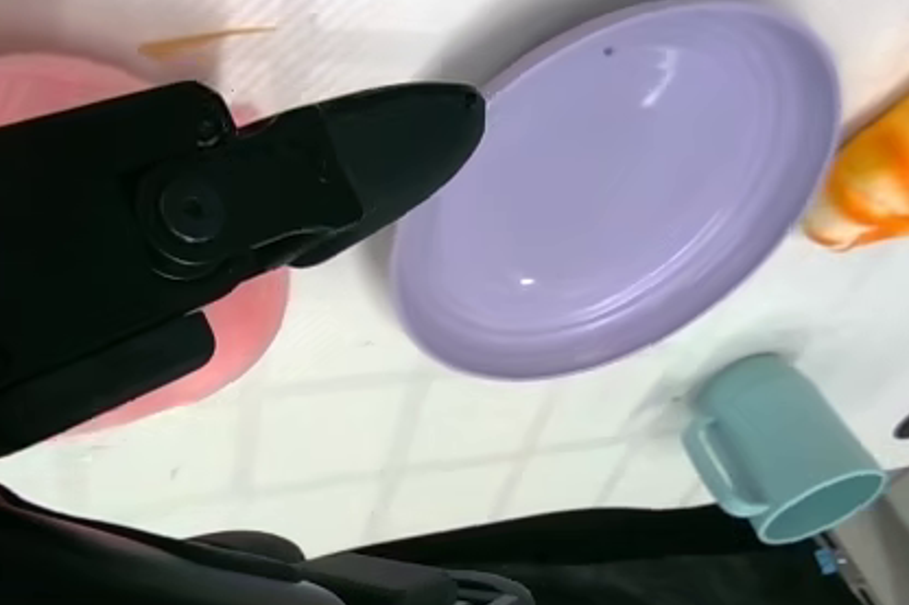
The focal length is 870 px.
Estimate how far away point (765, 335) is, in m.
0.512
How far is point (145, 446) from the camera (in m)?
0.429
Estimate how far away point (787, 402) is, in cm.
50.3
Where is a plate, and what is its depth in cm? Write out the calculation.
Pixel: (656, 149)
Edge pixels: (413, 335), (813, 35)
Apparent size = sqrt((813 - 413)^2 + (335 - 35)^2) = 500 px
True size: about 19.3 cm
Distance = focal length * true size / apparent size = 870 * 19.3 / 500 = 33.6 cm
